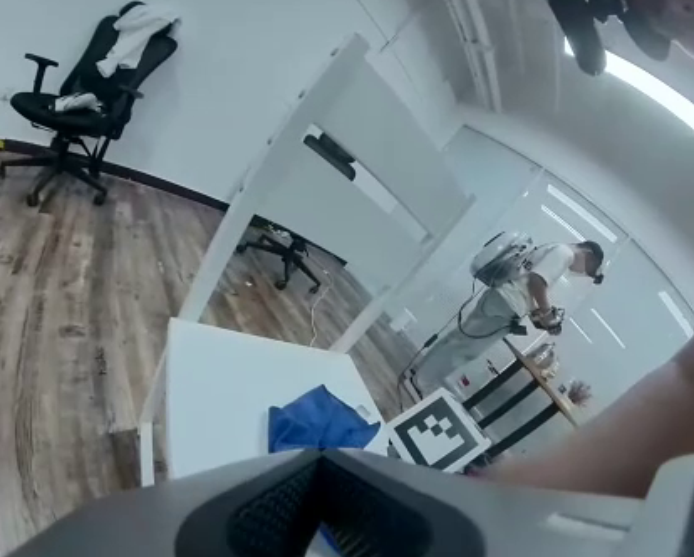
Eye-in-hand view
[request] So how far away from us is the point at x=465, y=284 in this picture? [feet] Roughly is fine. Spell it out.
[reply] nine feet
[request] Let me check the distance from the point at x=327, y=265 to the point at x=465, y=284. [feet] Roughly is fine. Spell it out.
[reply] five feet
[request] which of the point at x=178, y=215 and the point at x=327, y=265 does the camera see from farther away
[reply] the point at x=327, y=265
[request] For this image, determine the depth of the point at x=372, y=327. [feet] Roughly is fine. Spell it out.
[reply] seven feet
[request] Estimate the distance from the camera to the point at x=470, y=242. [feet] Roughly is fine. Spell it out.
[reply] nine feet
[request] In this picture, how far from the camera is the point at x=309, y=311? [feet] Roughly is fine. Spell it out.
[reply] five feet
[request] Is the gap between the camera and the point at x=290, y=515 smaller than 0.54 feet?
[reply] yep
